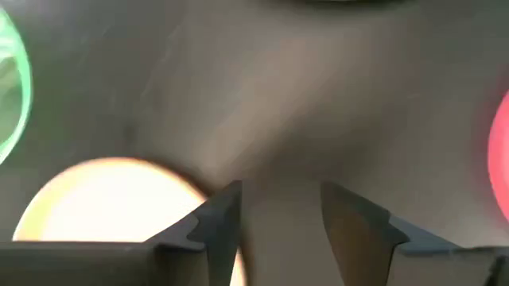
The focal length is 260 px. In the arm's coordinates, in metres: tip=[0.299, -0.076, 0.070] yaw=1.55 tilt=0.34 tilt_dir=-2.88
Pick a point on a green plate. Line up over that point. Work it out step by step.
Green plate: at (14, 66)
Going straight down, the gripper lands at: (281, 170)
Offset right in the image ~ -0.210 m
Offset up in the image ~ 0.082 m
Image right, in the arm's axes = (cos(yaw), sin(yaw)) = (cos(1.55), sin(1.55)) = (0.021, 1.000)
Image up, in the arm's axes = (-sin(yaw), cos(yaw)) = (-1.000, 0.021)
Move = offset right * image right + offset up * image up = -0.210 * (0.021, 1.000) + 0.082 * (-1.000, 0.021) = (-0.086, -0.208) m
New position = tip + move = (0.299, -0.076) + (-0.086, -0.208) = (0.213, -0.284) m
Distance to move = sqrt((-0.086)**2 + (-0.208)**2) = 0.225 m
Lined up before moving (within 0.02 m)? 0.225 >= 0.02, so no
